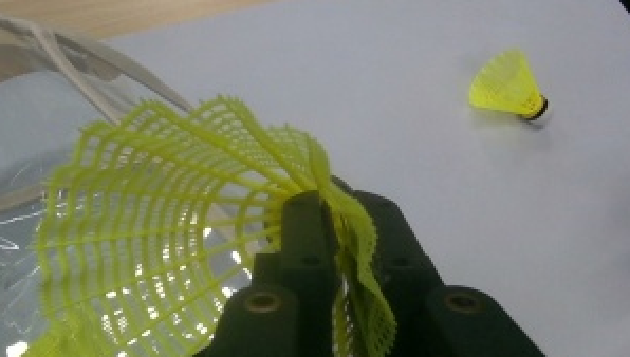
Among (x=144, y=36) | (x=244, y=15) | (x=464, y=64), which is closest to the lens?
(x=144, y=36)

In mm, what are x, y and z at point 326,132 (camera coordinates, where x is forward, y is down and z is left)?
(428, -43, -10)

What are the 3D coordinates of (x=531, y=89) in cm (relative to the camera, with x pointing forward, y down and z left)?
(46.0, -8.6, -20.9)

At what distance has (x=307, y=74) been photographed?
1.467ft

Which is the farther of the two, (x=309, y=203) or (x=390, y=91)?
(x=390, y=91)

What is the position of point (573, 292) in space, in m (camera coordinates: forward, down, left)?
(0.424, 0.105, -0.236)

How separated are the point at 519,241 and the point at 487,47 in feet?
0.73

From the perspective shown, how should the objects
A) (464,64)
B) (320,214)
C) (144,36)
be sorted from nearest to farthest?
(320,214)
(144,36)
(464,64)

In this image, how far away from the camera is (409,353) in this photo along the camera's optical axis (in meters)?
0.08

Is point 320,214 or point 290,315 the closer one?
point 290,315

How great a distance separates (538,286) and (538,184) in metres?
0.10

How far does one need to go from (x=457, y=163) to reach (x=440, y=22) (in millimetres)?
173

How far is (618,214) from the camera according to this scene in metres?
0.47

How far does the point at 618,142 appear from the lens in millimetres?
511

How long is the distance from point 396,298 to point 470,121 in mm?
428

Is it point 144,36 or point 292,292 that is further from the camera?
point 144,36

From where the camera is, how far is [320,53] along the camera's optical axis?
0.46 metres

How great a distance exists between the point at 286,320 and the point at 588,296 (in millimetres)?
449

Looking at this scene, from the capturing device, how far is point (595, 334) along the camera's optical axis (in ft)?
1.35

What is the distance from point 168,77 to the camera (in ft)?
1.34

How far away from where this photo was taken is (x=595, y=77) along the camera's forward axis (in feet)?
1.79

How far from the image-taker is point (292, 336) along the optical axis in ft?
0.21

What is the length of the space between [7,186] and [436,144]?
37.0cm
